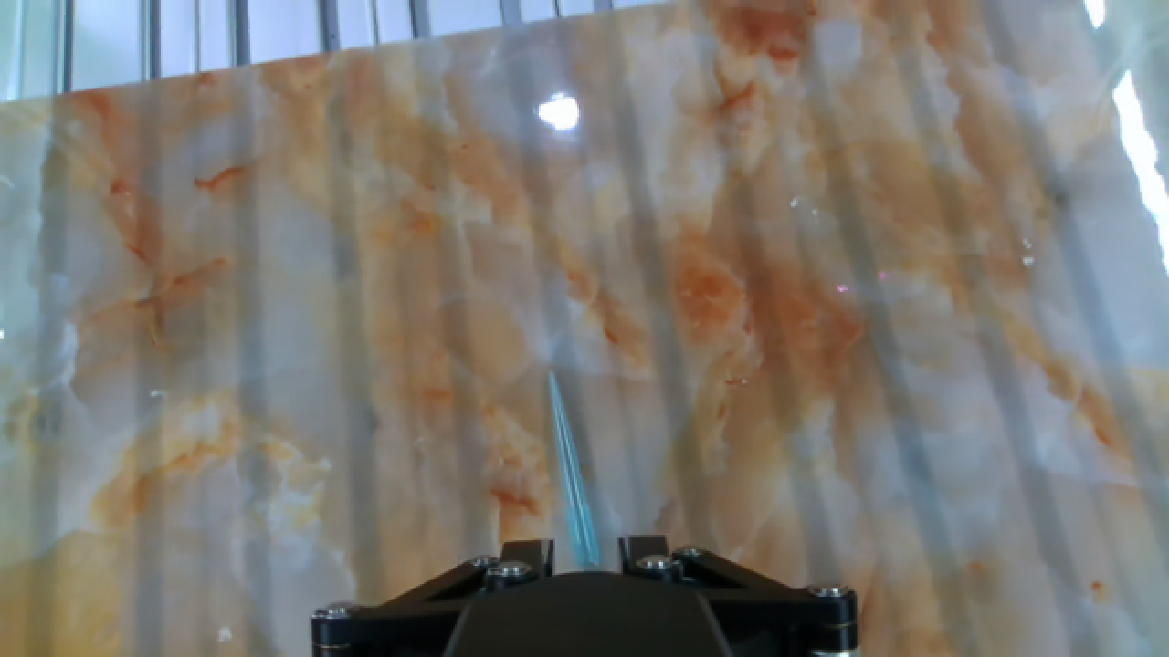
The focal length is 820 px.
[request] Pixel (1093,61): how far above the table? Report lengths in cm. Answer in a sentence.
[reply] It's 0.0 cm up.
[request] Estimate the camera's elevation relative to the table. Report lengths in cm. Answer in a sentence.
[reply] It's 30.6 cm up.
